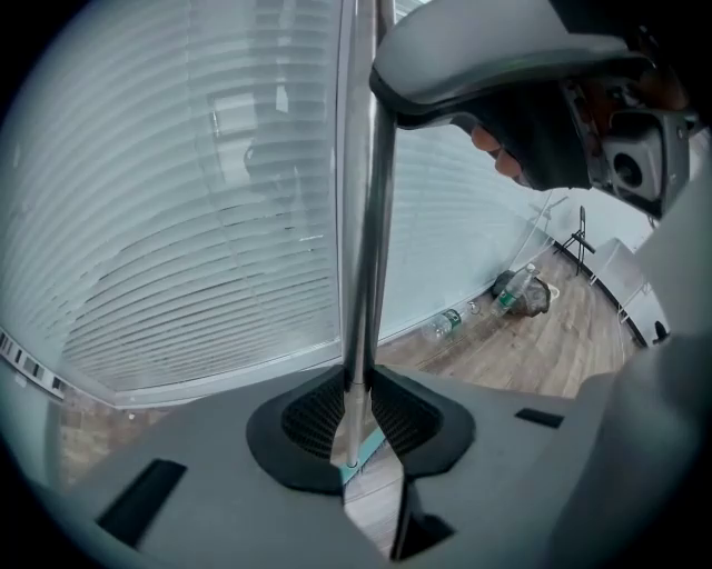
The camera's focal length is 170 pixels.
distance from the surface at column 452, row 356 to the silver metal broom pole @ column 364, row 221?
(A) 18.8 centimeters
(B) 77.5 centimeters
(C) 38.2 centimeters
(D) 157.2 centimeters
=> B
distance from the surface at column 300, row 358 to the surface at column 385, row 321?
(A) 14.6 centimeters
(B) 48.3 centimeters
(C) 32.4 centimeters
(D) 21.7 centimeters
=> C
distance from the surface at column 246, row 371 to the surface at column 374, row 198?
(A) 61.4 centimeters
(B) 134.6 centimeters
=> A
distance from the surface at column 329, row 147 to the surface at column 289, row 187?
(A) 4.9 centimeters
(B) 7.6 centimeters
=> B
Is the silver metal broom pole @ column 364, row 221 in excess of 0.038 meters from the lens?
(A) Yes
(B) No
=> A
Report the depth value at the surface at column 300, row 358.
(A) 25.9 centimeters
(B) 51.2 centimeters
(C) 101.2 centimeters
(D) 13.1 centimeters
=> B
